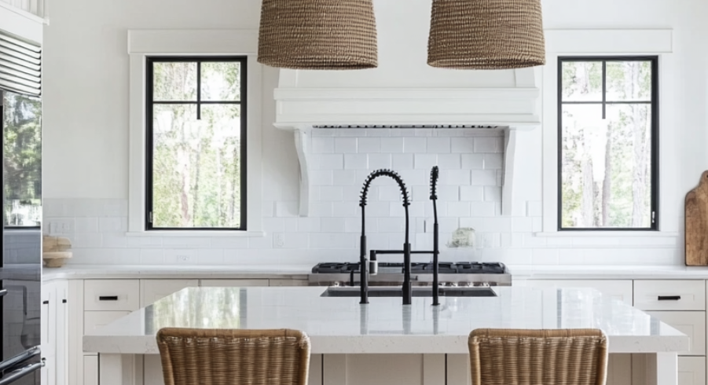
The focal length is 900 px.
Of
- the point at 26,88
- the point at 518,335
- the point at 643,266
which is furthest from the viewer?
the point at 643,266

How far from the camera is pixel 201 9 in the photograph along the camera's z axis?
19.5 feet

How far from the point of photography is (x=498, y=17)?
106 inches

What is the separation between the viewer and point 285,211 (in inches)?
232

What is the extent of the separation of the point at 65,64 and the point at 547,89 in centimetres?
311

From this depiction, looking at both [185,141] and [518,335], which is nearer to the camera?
[518,335]

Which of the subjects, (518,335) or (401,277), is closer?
(518,335)

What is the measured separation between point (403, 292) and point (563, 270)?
2084mm

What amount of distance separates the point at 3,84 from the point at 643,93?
382 centimetres

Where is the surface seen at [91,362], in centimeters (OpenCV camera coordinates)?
(-156, 102, 545)

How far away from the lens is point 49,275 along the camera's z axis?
5302mm

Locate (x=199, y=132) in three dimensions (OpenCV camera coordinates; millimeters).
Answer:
(-997, -389, 5976)

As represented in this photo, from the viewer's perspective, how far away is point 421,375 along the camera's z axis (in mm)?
3086

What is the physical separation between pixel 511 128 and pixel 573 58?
2.67ft

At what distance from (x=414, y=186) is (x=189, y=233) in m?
1.49

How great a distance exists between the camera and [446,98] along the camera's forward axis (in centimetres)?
525

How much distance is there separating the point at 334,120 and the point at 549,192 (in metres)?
1.52

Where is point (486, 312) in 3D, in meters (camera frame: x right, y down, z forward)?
(0.47, 0.43, 3.16)

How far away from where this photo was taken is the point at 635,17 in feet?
18.8

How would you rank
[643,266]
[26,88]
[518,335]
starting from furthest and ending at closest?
[643,266]
[26,88]
[518,335]

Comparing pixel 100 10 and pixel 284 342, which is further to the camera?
pixel 100 10

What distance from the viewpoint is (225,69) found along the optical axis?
595 centimetres

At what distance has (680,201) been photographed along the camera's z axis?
5.69m
